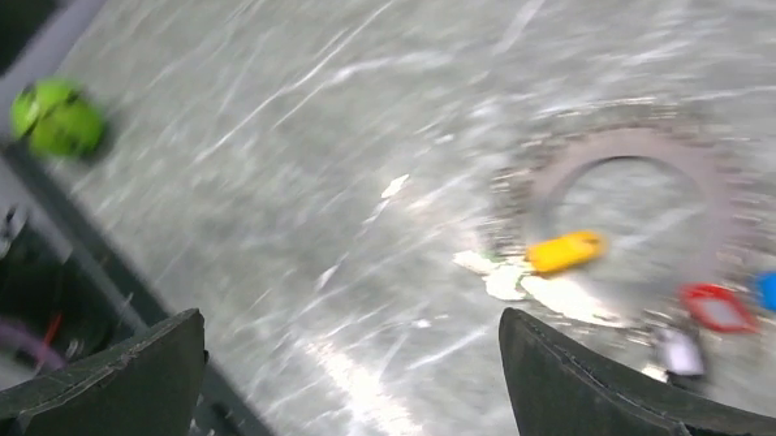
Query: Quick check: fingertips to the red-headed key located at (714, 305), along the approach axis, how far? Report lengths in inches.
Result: 3.4 inches
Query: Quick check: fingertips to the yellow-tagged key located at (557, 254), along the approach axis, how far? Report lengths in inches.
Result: 5.0 inches
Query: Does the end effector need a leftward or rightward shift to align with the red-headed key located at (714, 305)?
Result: Right
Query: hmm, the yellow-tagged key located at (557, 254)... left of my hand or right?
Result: Right
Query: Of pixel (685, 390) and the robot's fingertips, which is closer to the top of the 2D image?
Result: The robot's fingertips
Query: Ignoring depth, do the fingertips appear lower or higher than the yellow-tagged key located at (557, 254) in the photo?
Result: Lower
